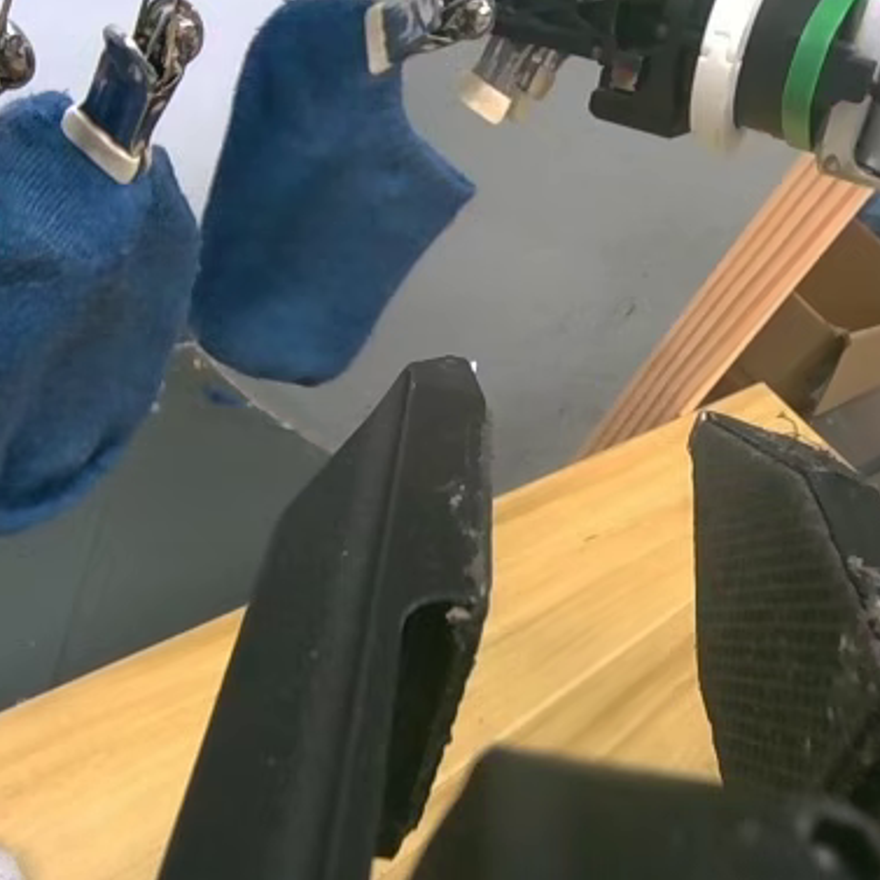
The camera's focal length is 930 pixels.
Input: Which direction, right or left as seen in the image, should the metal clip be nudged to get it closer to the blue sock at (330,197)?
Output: right
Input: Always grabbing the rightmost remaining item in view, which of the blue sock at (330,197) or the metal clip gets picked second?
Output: the metal clip
